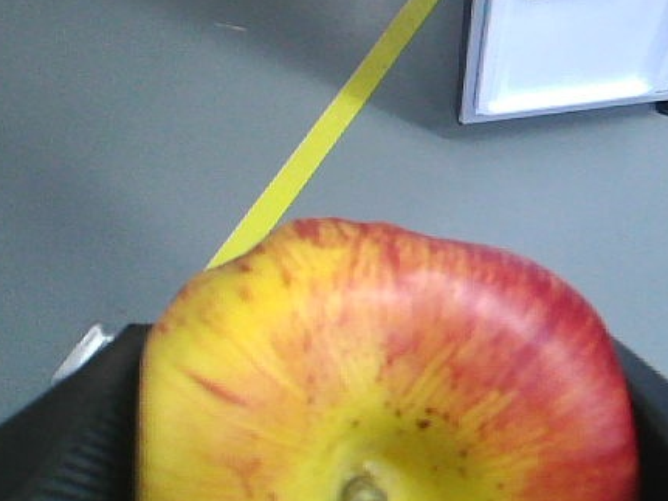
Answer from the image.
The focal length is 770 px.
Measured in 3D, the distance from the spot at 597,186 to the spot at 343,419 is 1.29m.
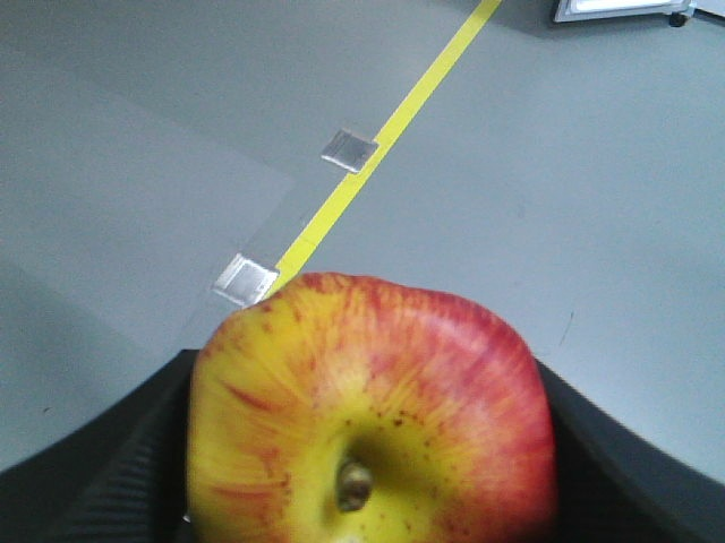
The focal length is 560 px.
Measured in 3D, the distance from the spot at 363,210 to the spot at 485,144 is 0.38m.
